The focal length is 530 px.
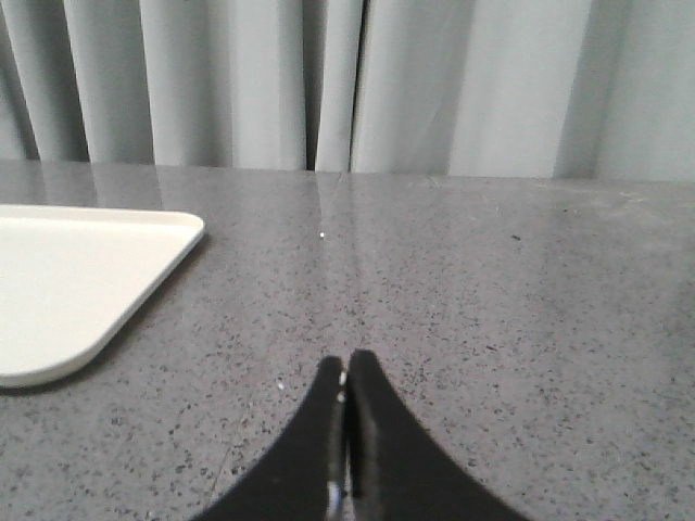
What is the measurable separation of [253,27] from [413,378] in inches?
18.13

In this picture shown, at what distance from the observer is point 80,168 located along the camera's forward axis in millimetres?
635

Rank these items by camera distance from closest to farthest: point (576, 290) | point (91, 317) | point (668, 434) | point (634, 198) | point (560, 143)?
point (668, 434) → point (91, 317) → point (576, 290) → point (634, 198) → point (560, 143)

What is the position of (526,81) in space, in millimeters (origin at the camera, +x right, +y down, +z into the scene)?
(201, -183, 595)

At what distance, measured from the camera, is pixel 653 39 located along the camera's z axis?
22.89 inches

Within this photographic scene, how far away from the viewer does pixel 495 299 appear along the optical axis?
0.351 metres

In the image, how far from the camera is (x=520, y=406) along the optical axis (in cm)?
25.5

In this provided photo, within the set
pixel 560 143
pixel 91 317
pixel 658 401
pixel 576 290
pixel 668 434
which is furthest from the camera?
pixel 560 143

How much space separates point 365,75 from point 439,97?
96 mm

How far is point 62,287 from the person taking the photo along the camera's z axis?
0.358 metres

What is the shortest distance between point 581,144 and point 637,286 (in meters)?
0.295

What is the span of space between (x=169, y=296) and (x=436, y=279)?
18.1cm

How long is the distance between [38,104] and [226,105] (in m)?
0.224

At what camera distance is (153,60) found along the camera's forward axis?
0.607 m

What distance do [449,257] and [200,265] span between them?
0.188 metres

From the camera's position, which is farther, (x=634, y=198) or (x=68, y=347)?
(x=634, y=198)

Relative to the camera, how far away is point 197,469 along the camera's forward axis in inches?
8.62

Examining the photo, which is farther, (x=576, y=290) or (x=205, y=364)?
(x=576, y=290)

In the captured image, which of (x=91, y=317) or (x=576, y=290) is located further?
(x=576, y=290)

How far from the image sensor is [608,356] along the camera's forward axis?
0.962 feet

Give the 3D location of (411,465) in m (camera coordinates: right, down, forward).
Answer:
(0.009, 0.029, 0.073)

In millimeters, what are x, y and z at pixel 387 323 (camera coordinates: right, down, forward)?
(26, 46, 322)

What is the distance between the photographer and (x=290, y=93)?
609 millimetres
